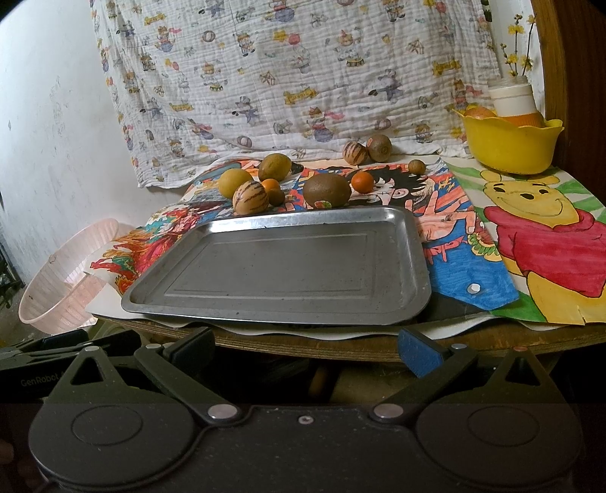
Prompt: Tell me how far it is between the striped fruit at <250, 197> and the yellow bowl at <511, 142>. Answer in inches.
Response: 16.3 inches

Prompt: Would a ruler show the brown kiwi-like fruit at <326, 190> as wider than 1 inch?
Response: Yes

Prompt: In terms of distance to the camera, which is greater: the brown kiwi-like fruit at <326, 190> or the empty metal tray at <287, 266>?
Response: The brown kiwi-like fruit

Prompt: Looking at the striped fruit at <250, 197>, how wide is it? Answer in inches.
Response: 2.1 inches

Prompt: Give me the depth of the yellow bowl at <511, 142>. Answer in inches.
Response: 12.9 inches

